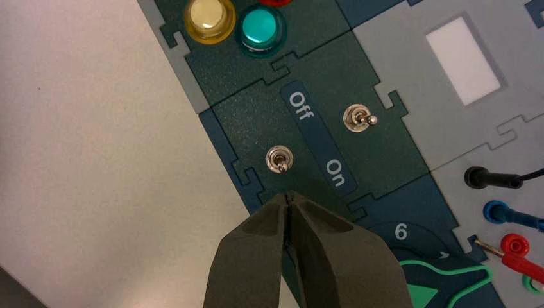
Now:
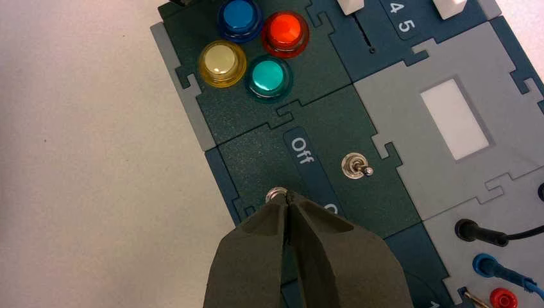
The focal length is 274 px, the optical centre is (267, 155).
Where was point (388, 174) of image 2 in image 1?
[393, 124]
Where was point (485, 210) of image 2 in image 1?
[496, 156]
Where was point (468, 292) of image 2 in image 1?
[478, 239]
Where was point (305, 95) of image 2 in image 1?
[301, 46]
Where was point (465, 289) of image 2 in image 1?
[475, 237]
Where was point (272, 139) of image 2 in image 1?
[268, 95]
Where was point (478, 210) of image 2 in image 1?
[489, 156]
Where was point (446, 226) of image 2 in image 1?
[455, 175]
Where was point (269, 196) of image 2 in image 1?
[269, 157]
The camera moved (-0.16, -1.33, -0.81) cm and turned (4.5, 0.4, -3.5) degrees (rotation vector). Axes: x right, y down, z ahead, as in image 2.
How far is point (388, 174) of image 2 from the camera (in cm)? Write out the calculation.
Match in image 1: (393, 124)
Lens distortion: small
With the camera's turn undone = (393, 124) rotated by (-4.5, -0.4, 3.5) degrees = (391, 153)
Shift in y = 153 - 174 = -21 px
Pixels from centre = 153 - 155 = -2 px
Depth = (focal length * move down - pixels from centre * move ahead) / shift = (274 * (-1.33) - (-2) * (-0.81)) / (-21) = (-364.42 - 1.62) / (-21) = -366.04 / (-21) = 17.4 cm
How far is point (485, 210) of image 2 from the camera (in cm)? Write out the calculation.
Match in image 1: (496, 156)
Lens distortion: small
With the camera's turn undone = (496, 156) rotated by (-4.5, -0.4, 3.5) degrees = (493, 191)
Shift in y = 191 - 210 = -19 px
Pixels from centre = 191 - 155 = 36 px
Depth = (focal length * move down - pixels from centre * move ahead) / shift = (274 * (-1.33) - 36 * (-0.81)) / (-19) = (-364.42 - (-29.16)) / (-19) = -335.26 / (-19) = 17.6 cm
